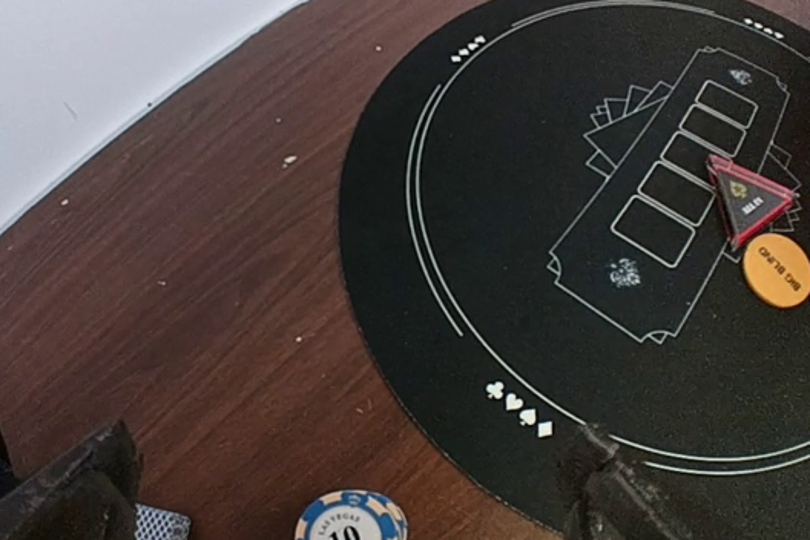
(1) Which side would I find the orange disc on relative to my fingers, left or right? Format: JSON
Solution: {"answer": "right"}
(2) Along the approach axis, how far is the orange disc ahead of the jaws in meters? Format: JSON
Solution: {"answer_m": 0.126}
(3) In this picture, how far from the camera is the red triangle marker in meters? Format: JSON
Solution: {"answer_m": 0.253}
(4) hmm, the red triangle marker... left of my hand or right? Format: JSON
Solution: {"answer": "right"}
